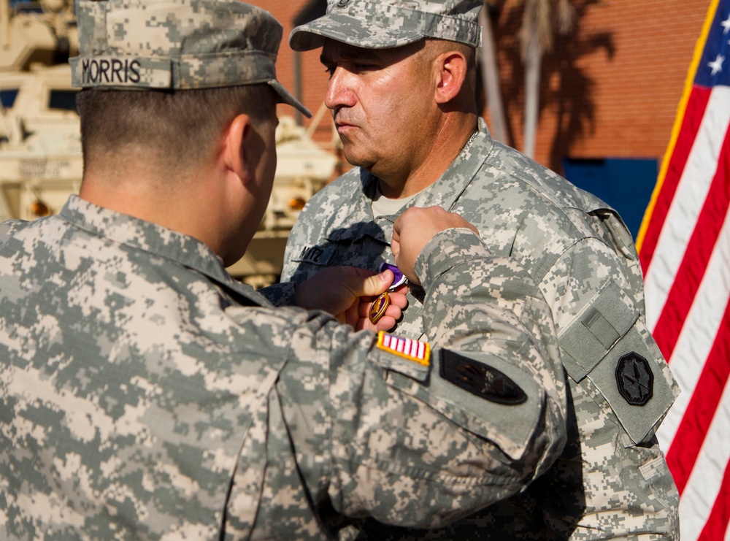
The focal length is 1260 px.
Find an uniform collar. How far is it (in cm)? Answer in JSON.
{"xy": [154, 243], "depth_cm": 106.4}
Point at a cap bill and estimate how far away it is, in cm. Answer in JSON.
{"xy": [349, 33], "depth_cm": 141.7}
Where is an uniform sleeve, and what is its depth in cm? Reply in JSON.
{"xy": [431, 398], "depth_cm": 102.9}
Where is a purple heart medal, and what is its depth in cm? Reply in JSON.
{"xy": [385, 296], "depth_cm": 136.8}
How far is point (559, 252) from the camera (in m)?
1.314
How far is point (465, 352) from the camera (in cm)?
106.5
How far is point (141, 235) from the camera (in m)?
1.065
